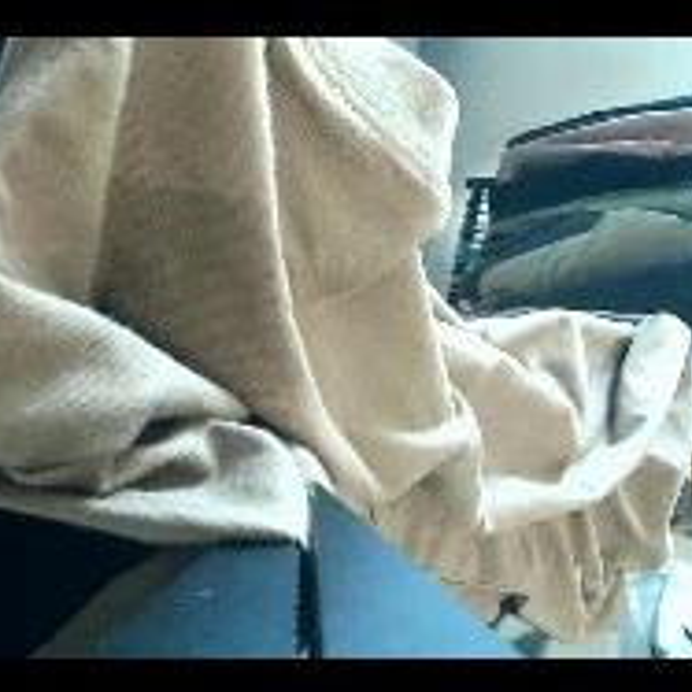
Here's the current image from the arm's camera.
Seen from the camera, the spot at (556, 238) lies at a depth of 1.48 metres.
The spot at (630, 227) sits 1.35 metres from the camera.
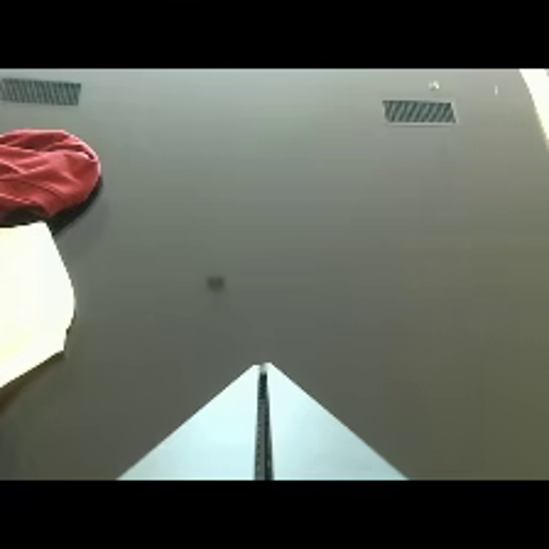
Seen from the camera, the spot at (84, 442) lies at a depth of 0.54 metres.
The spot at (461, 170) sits 0.75 metres from the camera.
